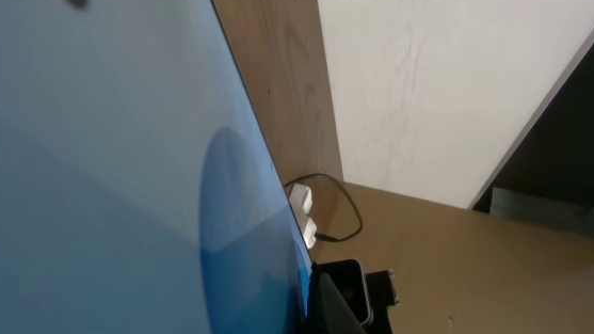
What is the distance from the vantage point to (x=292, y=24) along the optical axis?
424 mm

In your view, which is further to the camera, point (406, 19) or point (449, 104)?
point (449, 104)

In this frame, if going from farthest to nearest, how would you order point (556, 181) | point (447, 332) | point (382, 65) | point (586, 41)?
point (447, 332), point (556, 181), point (382, 65), point (586, 41)

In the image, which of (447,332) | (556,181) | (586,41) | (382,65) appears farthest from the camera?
(447,332)

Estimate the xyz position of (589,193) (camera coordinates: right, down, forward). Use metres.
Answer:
(0.639, 0.058, 0.756)

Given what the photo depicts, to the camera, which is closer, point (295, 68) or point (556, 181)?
point (295, 68)

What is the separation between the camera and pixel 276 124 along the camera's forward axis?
1.509ft

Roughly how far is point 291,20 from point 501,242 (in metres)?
0.85

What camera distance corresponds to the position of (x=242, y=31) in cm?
32.8

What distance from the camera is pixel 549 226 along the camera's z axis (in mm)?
916

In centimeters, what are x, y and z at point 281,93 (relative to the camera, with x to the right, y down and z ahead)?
(-2.1, -9.6, 44.8)

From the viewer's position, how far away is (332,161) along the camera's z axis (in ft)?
2.68

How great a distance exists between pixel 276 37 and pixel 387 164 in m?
0.56

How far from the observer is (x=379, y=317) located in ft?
0.72

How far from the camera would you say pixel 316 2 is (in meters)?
0.47

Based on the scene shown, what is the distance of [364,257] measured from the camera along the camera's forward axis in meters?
0.96

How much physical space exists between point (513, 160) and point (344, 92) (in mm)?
384

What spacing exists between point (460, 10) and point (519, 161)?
411mm

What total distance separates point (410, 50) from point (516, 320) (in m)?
0.75

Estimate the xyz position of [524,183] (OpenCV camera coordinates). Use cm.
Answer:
(52.0, 3.6, 79.2)

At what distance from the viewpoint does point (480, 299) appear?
89.7 centimetres

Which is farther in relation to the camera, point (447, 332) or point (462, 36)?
point (447, 332)

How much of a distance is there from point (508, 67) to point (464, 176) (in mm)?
346
